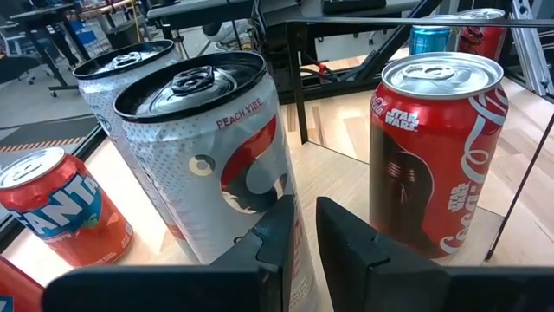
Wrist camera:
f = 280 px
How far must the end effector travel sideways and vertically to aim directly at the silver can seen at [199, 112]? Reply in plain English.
Shift it 36 mm to the left and 39 mm up.
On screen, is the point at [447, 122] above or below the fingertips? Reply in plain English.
The point at [447, 122] appears above the fingertips in the photo.
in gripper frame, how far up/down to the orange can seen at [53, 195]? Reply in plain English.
The gripper's vertical error to the orange can seen at [53, 195], expressed in its own frame, is 54 mm down.
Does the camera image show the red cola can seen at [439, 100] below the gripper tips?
No.
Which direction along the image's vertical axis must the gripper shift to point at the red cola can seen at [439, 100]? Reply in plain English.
Looks like up.
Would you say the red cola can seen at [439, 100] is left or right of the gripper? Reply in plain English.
Right, I think.
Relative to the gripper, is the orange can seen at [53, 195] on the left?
Yes.
